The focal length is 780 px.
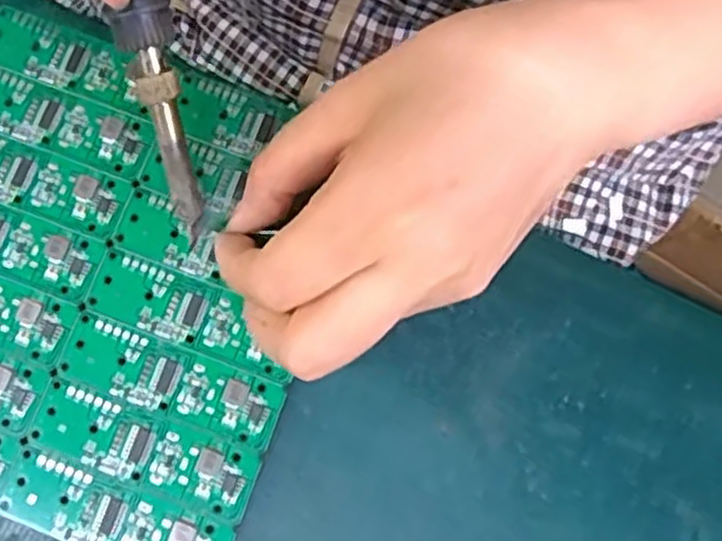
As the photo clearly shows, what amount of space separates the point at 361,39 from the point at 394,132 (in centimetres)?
14.8

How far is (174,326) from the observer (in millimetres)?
239

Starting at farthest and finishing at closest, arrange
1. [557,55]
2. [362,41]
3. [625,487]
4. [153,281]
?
[362,41], [625,487], [153,281], [557,55]

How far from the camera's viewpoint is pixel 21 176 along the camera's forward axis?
23.7cm

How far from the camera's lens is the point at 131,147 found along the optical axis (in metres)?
0.245

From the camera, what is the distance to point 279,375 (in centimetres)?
24.1

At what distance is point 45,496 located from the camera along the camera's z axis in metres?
0.224

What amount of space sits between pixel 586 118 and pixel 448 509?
124 mm

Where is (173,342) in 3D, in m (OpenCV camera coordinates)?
(-0.059, 0.022, 0.238)

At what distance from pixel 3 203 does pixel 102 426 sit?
3.08 inches

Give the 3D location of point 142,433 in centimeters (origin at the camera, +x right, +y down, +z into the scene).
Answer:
(-6.7, 4.9, 23.2)

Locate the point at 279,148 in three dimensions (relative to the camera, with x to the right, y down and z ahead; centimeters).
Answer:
(-2.5, -3.6, 22.4)

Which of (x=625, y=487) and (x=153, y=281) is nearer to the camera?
(x=153, y=281)

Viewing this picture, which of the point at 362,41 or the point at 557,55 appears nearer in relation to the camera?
the point at 557,55

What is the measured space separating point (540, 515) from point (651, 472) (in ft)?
0.125

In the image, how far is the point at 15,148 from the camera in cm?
23.9

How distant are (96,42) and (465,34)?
124 millimetres

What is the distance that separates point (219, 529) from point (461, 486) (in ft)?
0.250

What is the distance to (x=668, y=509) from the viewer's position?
266 mm

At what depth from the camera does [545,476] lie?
0.857 feet

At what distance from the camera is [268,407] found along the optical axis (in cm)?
23.9

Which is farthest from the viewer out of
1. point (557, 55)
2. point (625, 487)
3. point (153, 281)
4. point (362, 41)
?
point (362, 41)

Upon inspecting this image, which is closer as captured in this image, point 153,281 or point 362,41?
point 153,281
